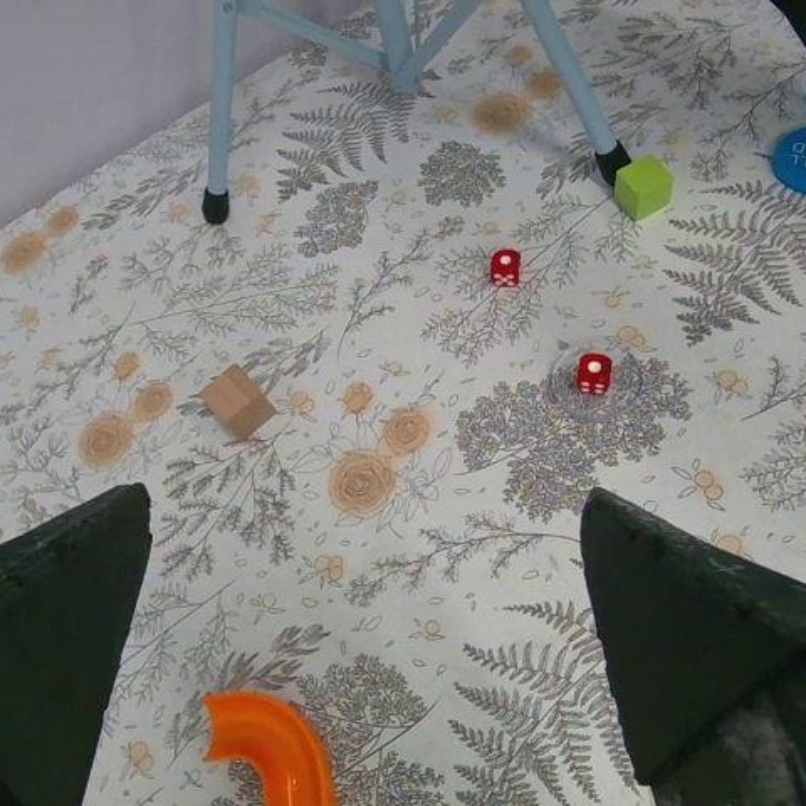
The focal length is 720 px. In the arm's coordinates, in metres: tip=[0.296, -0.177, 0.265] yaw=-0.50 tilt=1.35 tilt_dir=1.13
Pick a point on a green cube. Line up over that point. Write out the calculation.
Green cube: pixel (645, 180)
Where the gripper would land: (480, 664)
Error right in the image: about 0.120 m
Error up in the image: about 0.271 m
Image right, in the arm's axes = (cos(yaw), sin(yaw)) = (cos(-0.50), sin(-0.50)) = (0.878, -0.479)
Image up, in the arm's axes = (-sin(yaw), cos(yaw)) = (0.479, 0.878)
Move = error right * image right + error up * image up = 0.120 * (0.878, -0.479) + 0.271 * (0.479, 0.878) = (0.235, 0.180) m
Target = tip + move = (0.296, -0.177) + (0.235, 0.180) = (0.531, 0.003) m
Length of the move = sqrt(0.235^2 + 0.180^2) = 0.296 m
Lined up already (within 0.02 m)? 0.296 >= 0.02, so no
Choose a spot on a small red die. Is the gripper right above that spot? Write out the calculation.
Small red die: pixel (595, 365)
Where the gripper would land: (480, 664)
Error right in the image: about 0.075 m
Error up in the image: about 0.151 m
Image right, in the arm's axes = (cos(yaw), sin(yaw)) = (cos(-0.50), sin(-0.50)) = (0.878, -0.479)
Image up, in the arm's axes = (-sin(yaw), cos(yaw)) = (0.479, 0.878)
Move = error right * image right + error up * image up = 0.075 * (0.878, -0.479) + 0.151 * (0.479, 0.878) = (0.138, 0.097) m
Target = tip + move = (0.296, -0.177) + (0.138, 0.097) = (0.434, -0.080) m
Length of the move = sqrt(0.138^2 + 0.097^2) = 0.169 m
Lined up (within 0.02 m)? 0.169 >= 0.02, so no
